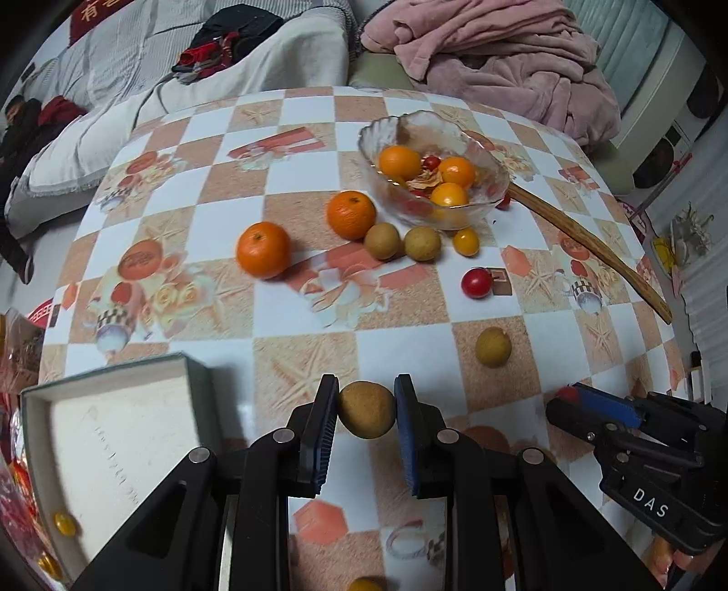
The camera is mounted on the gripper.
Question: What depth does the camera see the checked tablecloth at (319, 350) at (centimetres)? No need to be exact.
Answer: Its depth is about 17 centimetres.

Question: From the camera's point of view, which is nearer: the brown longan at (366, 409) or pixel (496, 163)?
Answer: The nearer one is the brown longan at (366, 409).

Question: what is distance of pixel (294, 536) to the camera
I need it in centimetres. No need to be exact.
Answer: Somewhere near 12 centimetres.

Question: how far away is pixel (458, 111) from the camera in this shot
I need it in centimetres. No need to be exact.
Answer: Looks like 31 centimetres.

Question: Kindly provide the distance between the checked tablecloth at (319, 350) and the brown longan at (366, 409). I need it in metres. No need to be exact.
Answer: About 0.07 metres apart.

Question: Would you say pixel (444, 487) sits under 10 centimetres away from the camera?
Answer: Yes

